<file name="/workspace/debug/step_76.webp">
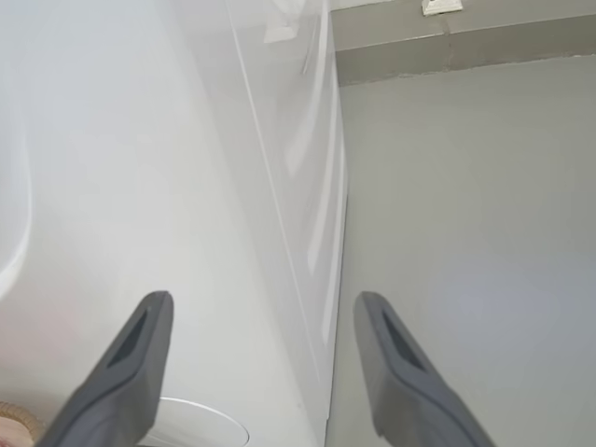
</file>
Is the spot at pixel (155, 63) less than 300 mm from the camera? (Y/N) Y
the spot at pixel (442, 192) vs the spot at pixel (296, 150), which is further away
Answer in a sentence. I think the spot at pixel (442, 192).
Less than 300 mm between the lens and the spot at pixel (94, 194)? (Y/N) Y
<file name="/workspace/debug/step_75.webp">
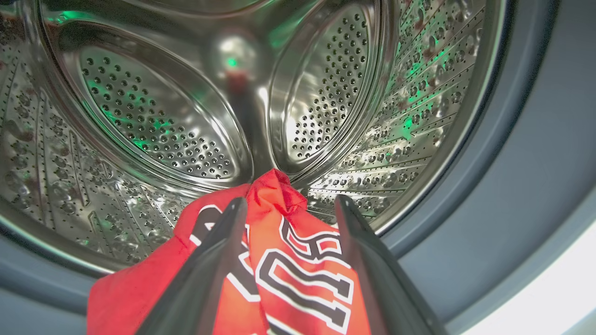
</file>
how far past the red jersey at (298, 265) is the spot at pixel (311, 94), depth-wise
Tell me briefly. Roughly 260 mm farther from the camera.
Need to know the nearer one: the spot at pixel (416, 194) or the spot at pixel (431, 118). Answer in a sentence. That would be the spot at pixel (416, 194).
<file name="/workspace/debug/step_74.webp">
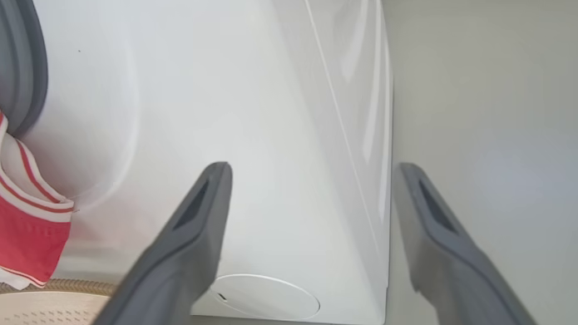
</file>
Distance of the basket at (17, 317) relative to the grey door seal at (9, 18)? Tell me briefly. 364 mm or so.
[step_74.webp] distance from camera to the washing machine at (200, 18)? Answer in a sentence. Its depth is about 164 mm.
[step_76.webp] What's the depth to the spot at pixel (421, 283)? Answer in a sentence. The camera is 514 mm from the spot at pixel (421, 283).
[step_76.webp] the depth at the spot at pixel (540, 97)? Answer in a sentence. It's about 712 mm away.
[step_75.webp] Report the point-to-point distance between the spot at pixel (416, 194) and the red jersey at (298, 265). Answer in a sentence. It's about 116 mm.
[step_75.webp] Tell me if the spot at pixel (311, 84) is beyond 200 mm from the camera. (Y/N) Y
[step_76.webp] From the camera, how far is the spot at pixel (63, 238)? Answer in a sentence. It's roughly 204 mm from the lens.
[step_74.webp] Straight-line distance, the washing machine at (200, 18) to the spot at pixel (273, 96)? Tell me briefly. About 48 mm apart.
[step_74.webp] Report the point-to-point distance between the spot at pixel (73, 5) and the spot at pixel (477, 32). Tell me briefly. 641 mm
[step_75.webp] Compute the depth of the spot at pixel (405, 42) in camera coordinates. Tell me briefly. About 342 mm.
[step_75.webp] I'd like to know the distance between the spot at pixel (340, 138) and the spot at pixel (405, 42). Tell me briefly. Roughly 196 mm.
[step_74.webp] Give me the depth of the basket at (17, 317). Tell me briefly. Around 447 mm.
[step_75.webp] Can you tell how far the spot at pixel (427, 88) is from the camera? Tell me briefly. Looks like 318 mm.
